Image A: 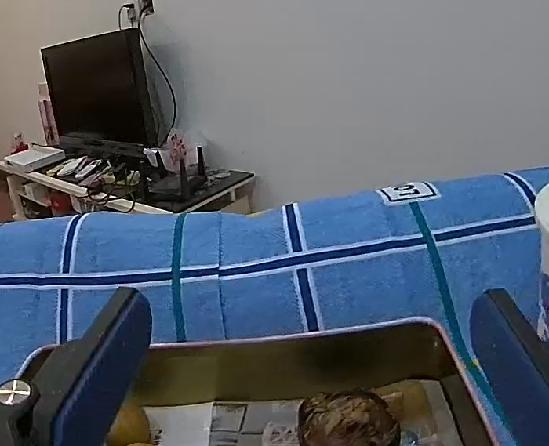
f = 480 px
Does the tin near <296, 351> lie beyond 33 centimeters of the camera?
no
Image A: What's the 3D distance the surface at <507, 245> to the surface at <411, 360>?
about 10 centimeters
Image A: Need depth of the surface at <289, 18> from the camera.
about 131 centimeters
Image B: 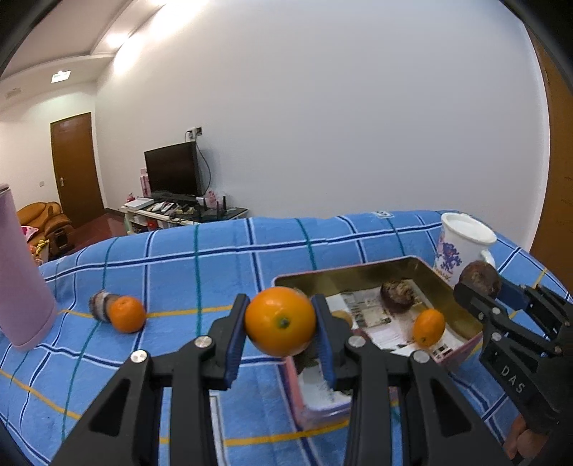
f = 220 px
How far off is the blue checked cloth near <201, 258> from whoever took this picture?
about 28 centimeters
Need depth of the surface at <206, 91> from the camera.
about 133 centimeters
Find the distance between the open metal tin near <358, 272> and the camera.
about 25 centimeters
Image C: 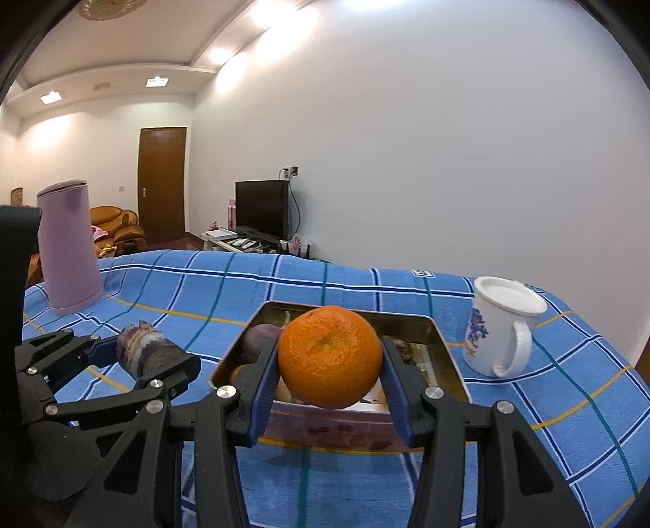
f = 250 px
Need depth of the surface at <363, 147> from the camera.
about 135 centimeters
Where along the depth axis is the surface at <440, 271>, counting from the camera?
about 120 centimeters
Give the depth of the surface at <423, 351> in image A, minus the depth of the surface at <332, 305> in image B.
-3 centimeters
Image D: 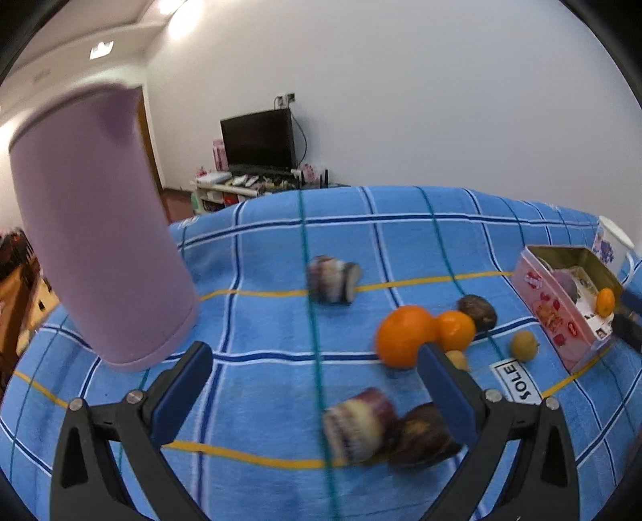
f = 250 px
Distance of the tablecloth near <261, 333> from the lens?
about 20 centimeters
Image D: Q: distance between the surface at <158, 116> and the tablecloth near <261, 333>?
about 410 centimeters
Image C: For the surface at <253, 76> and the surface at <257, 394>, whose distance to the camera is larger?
the surface at <253, 76>
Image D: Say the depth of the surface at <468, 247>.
about 26 centimeters
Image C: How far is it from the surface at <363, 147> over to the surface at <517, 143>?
about 89 centimeters
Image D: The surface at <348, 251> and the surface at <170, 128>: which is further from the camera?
the surface at <170, 128>
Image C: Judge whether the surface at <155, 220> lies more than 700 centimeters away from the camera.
no
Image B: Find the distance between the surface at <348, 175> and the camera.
about 117 centimeters
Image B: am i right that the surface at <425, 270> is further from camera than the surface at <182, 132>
no
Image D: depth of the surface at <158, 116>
about 256 centimeters
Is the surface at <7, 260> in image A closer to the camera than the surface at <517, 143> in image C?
yes
